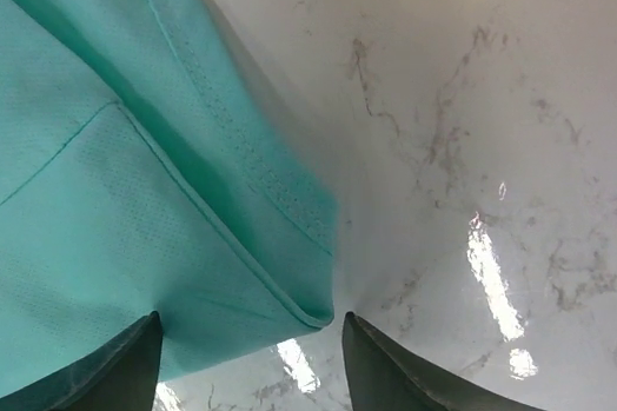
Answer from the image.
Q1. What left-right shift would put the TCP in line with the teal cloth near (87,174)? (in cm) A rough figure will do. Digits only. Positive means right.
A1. -5

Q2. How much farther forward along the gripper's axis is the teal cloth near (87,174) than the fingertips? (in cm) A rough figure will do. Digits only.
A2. 4

